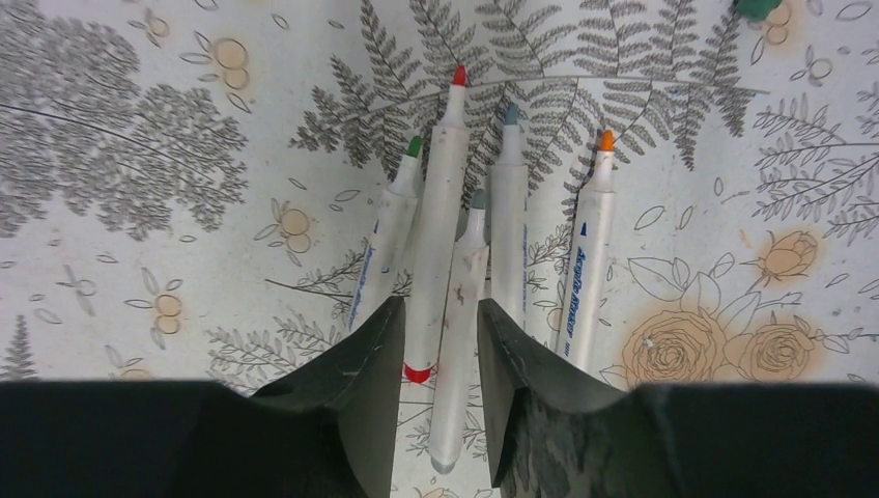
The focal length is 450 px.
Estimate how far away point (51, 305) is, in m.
0.171
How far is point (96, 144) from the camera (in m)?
0.157
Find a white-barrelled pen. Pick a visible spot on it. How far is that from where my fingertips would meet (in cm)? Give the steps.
Where the fingertips would meet: pixel (441, 309), depth ≈ 14.9 cm
White-barrelled pen: pixel (389, 236), depth ≈ 15.3 cm
Forward = object depth − fingertip depth = 15.3 − 14.9 = 0.4 cm
Right of the fingertips ≈ -1.8 cm
Down from the fingertips ≈ -2.4 cm
Straight-line distance = √(forward² + right² + down²) = √(0.4² + (-1.8)² + (-2.4)²) = 3.0 cm
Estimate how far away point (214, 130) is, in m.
0.155
